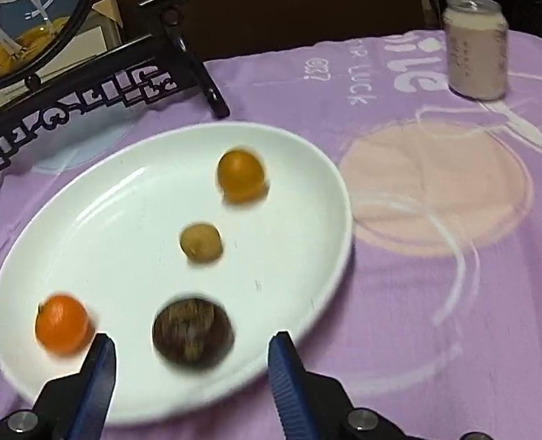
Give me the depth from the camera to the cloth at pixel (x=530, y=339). 18 cm.
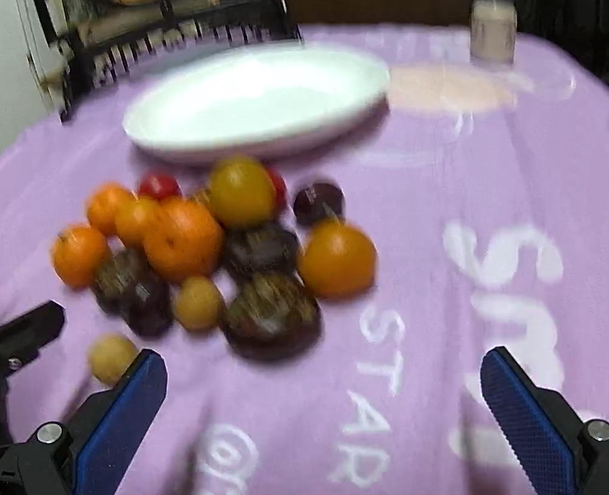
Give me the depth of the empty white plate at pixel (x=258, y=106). 36 cm.
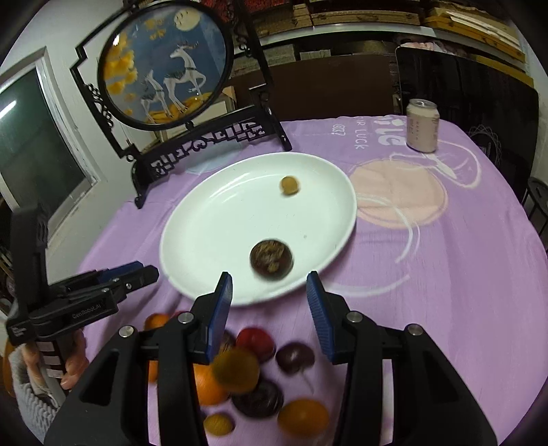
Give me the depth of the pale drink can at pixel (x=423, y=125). 26 cm.
